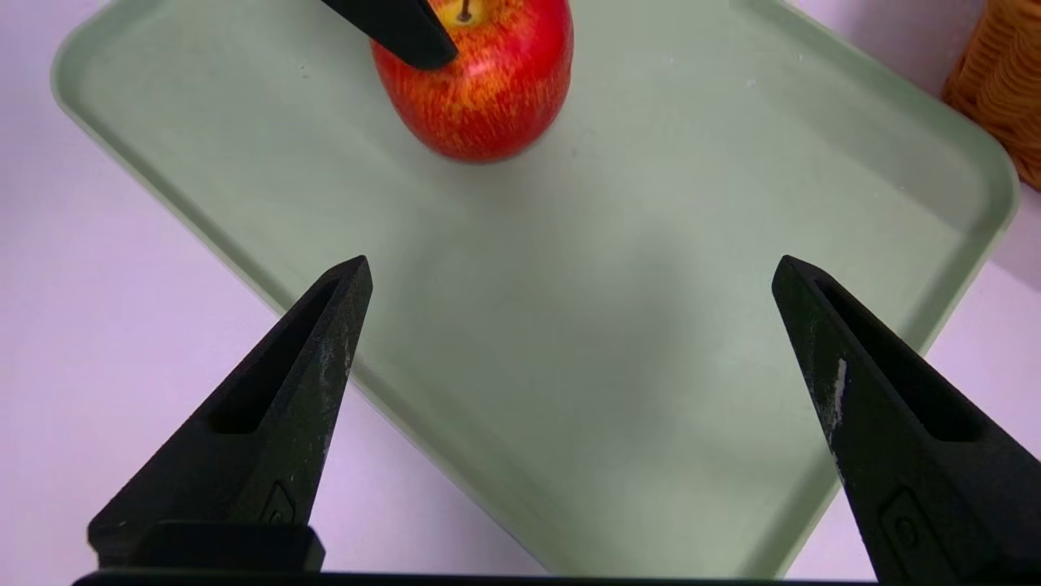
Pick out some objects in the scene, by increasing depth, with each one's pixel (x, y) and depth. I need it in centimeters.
red apple: [508, 80]; 18.1 cm
green tray: [583, 330]; 22.3 cm

